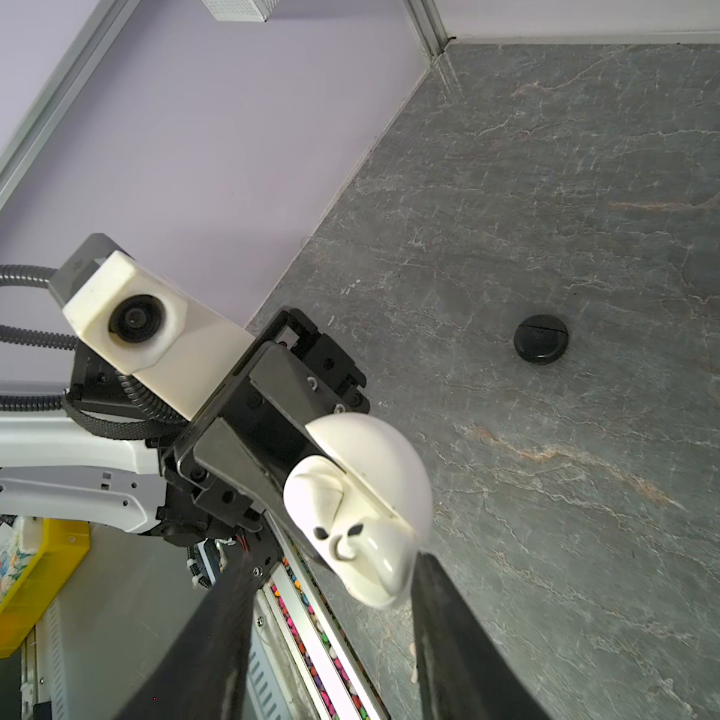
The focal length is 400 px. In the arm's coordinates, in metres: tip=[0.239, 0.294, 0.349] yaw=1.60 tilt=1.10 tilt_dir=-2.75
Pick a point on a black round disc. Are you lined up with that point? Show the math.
Black round disc: at (542, 333)
Where the gripper would land, going straight down: (370, 578)
Gap right in the picture ≈ 0.041 m
Gap up in the picture ≈ 0.204 m
Picture right, in the arm's axes = (cos(yaw), sin(yaw)) = (cos(1.60), sin(1.60)) = (-0.029, 1.000)
Picture up, in the arm's axes = (-sin(yaw), cos(yaw)) = (-1.000, -0.029)
Move = gap right × picture right + gap up × picture up = 0.041 × (-0.029, 1.000) + 0.204 × (-1.000, -0.029) = (-0.205, 0.035) m
New position = tip + move = (0.239, 0.294) + (-0.205, 0.035) = (0.034, 0.329) m
Length of the move = √((-0.205)² + 0.035²) = 0.208 m
Lined up (within 0.02 m)? 0.208 ≥ 0.02, so no
